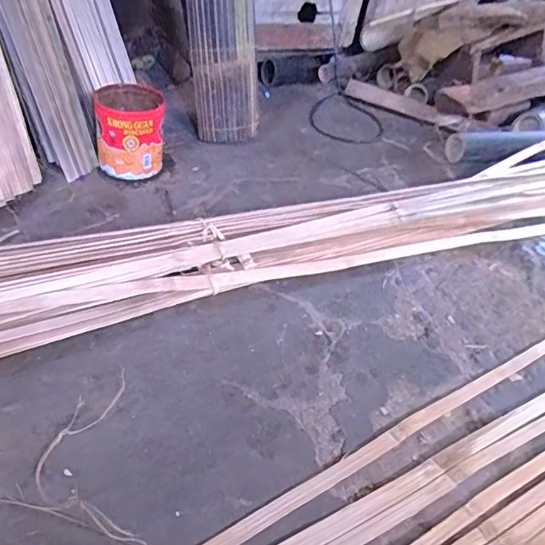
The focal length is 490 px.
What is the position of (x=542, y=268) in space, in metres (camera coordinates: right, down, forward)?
(0.572, -0.001, 1.150)

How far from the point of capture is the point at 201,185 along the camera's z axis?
119.1 cm

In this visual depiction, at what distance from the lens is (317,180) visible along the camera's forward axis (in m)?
1.27

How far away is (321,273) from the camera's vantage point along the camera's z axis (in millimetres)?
987

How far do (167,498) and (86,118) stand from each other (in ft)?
3.07

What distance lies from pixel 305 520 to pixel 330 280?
48.1cm

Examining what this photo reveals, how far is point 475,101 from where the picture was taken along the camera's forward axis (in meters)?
1.51

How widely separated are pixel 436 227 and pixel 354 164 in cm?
32.1

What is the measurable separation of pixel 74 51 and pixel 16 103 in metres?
0.18

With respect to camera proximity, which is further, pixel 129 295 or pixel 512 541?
pixel 129 295

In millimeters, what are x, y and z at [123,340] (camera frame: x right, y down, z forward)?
(-247, 113, 784)

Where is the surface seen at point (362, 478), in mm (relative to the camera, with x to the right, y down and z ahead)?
(126, 291, 680)

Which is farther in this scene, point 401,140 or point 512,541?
point 401,140

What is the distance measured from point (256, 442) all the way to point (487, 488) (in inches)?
12.89

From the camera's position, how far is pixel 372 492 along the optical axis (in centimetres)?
66.5

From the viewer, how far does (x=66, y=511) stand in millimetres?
556

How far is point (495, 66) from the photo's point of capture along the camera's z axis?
1.74 m

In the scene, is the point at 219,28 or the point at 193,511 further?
the point at 219,28

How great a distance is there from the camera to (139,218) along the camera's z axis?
3.443 feet

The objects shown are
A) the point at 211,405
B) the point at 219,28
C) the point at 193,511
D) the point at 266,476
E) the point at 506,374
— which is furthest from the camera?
the point at 219,28

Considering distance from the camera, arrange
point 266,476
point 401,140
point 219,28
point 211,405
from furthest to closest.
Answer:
point 401,140
point 219,28
point 211,405
point 266,476

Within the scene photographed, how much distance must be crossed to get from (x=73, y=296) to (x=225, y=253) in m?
0.29

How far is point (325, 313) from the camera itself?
0.92 metres
